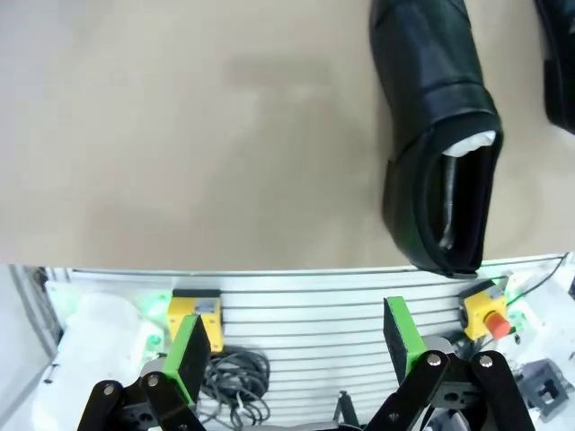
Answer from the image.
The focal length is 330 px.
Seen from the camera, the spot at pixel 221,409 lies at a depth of 21.6 in.
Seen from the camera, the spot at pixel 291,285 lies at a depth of 18.9 in.
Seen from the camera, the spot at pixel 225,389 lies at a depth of 20.4 in.
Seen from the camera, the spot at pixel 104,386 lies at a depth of 3.3 in.
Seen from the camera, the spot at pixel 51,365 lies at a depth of 12.3 in.
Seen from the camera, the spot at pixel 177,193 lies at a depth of 10.7 in.
